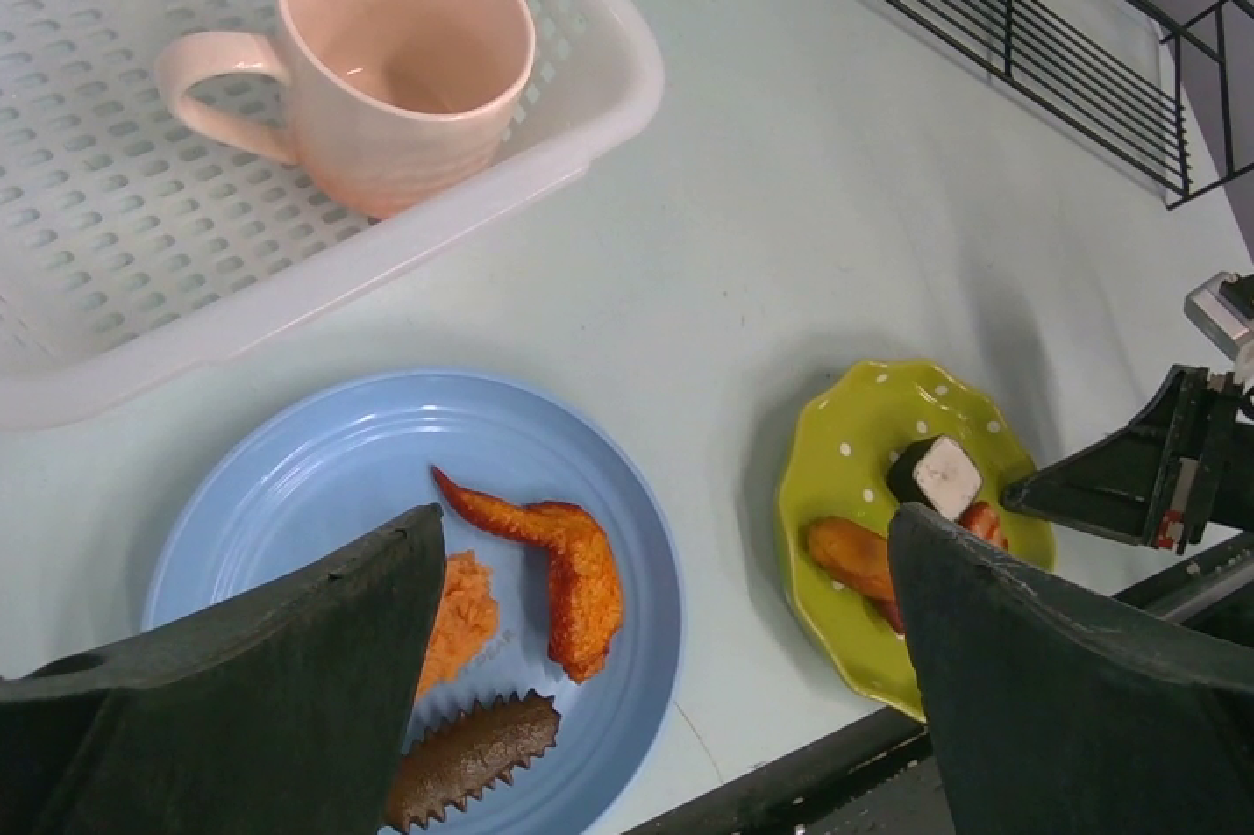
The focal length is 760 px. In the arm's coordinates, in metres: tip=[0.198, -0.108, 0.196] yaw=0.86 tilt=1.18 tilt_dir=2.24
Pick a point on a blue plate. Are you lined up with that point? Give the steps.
Blue plate: at (325, 472)
Spot straight below the gripper: (488, 575)
Error right in the picture ≈ -0.063 m
Error up in the picture ≈ 0.039 m
Picture right, in the arm's axes = (cos(yaw), sin(yaw)) = (cos(0.86), sin(0.86)) = (0.652, 0.758)
Picture up, in the arm's axes = (-sin(yaw), cos(yaw)) = (-0.758, 0.652)
Move = error right × picture right + error up × picture up = -0.063 × (0.652, 0.758) + 0.039 × (-0.758, 0.652) = (-0.071, -0.022) m
New position = tip + move = (0.198, -0.108) + (-0.071, -0.022) = (0.127, -0.130) m
Length of the move = √((-0.071)² + (-0.022)²) = 0.074 m
Lined up (within 0.02 m)? 0.074 ≥ 0.02, so no
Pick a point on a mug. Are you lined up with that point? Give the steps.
Mug: at (402, 71)
Spot straight below the gripper: (488, 575)
Error right in the picture ≈ -0.052 m
Error up in the picture ≈ 0.226 m
Picture right, in the arm's axes = (cos(yaw), sin(yaw)) = (cos(0.86), sin(0.86)) = (0.652, 0.758)
Picture up, in the arm's axes = (-sin(yaw), cos(yaw)) = (-0.758, 0.652)
Move = error right × picture right + error up × picture up = -0.052 × (0.652, 0.758) + 0.226 × (-0.758, 0.652) = (-0.205, 0.108) m
New position = tip + move = (0.198, -0.108) + (-0.205, 0.108) = (-0.007, 0.000) m
Length of the move = √((-0.205)² + 0.108²) = 0.232 m
Lined up (within 0.02 m)? 0.232 ≥ 0.02, so no
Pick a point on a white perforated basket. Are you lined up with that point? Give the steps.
White perforated basket: at (134, 249)
Spot straight below the gripper: (488, 575)
Error right in the picture ≈ -0.141 m
Error up in the picture ≈ 0.120 m
Picture right, in the arm's axes = (cos(yaw), sin(yaw)) = (cos(0.86), sin(0.86)) = (0.652, 0.758)
Picture up, in the arm's axes = (-sin(yaw), cos(yaw)) = (-0.758, 0.652)
Move = error right × picture right + error up × picture up = -0.141 × (0.652, 0.758) + 0.120 × (-0.758, 0.652) = (-0.183, -0.029) m
New position = tip + move = (0.198, -0.108) + (-0.183, -0.029) = (0.015, -0.137) m
Length of the move = √((-0.183)² + (-0.029)²) = 0.185 m
Lined up (within 0.02 m)? 0.185 ≥ 0.02, so no
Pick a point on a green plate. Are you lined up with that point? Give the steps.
Green plate: at (898, 402)
Spot straight below the gripper: (488, 575)
Error right in the picture ≈ 0.235 m
Error up in the picture ≈ 0.107 m
Picture right, in the arm's axes = (cos(yaw), sin(yaw)) = (cos(0.86), sin(0.86)) = (0.652, 0.758)
Picture up, in the arm's axes = (-sin(yaw), cos(yaw)) = (-0.758, 0.652)
Move = error right × picture right + error up × picture up = 0.235 × (0.652, 0.758) + 0.107 × (-0.758, 0.652) = (0.072, 0.248) m
New position = tip + move = (0.198, -0.108) + (0.072, 0.248) = (0.270, 0.140) m
Length of the move = √(0.072² + 0.248²) = 0.258 m
Lined up (within 0.02 m)? 0.258 ≥ 0.02, so no
